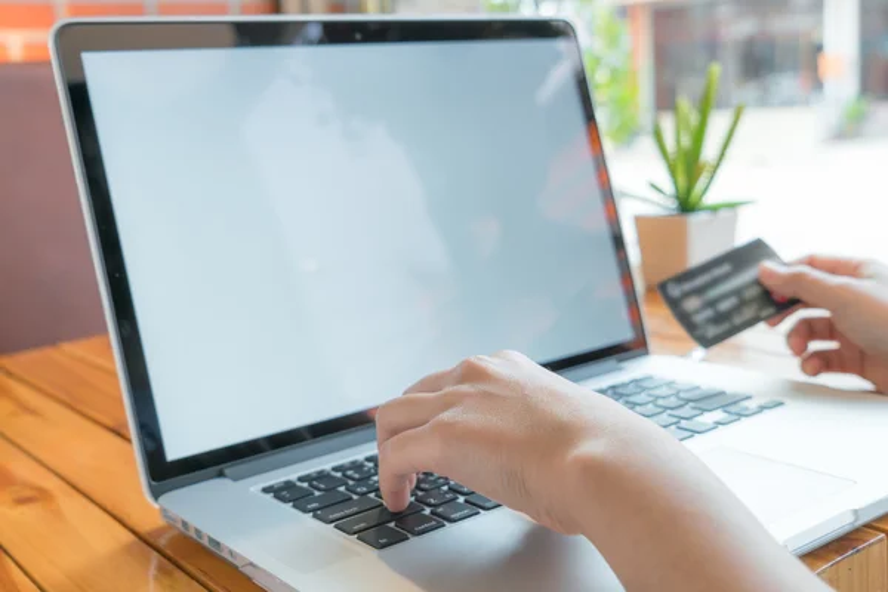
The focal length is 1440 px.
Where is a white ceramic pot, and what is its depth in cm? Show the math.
Pixel: (683, 241)
Edge pixels: (641, 256), (736, 222)
Apparent size = √((736 - 641)² + (256 - 222)²) = 101 px
Real size ≈ 8.4 cm
Distance from the camera = focal length × real size / apparent size = 1440 × 8.4 / 101 = 119.8 cm
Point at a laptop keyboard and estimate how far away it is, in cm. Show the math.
Pixel: (458, 500)
Edge pixels: (262, 492), (782, 403)
Apparent size = √((782 - 262)² + (492 - 403)²) = 528 px
Real size ≈ 26.4 cm
Distance from the camera = focal length × real size / apparent size = 1440 × 26.4 / 528 = 72.0 cm
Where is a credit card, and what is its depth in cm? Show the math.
Pixel: (722, 295)
Edge pixels: (675, 315), (779, 259)
Apparent size = √((779 - 675)² + (315 - 259)²) = 118 px
Real size ≈ 7.8 cm
Distance from the camera = focal length × real size / apparent size = 1440 × 7.8 / 118 = 95.2 cm
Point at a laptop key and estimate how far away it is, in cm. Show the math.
Pixel: (375, 518)
Edge pixels: (336, 529), (424, 508)
Apparent size = √((424 - 336)² + (529 - 508)²) = 90 px
Real size ≈ 4.3 cm
Distance from the camera = focal length × real size / apparent size = 1440 × 4.3 / 90 = 68.8 cm
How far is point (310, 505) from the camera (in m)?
0.708
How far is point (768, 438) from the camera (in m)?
0.769
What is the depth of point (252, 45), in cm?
81.6
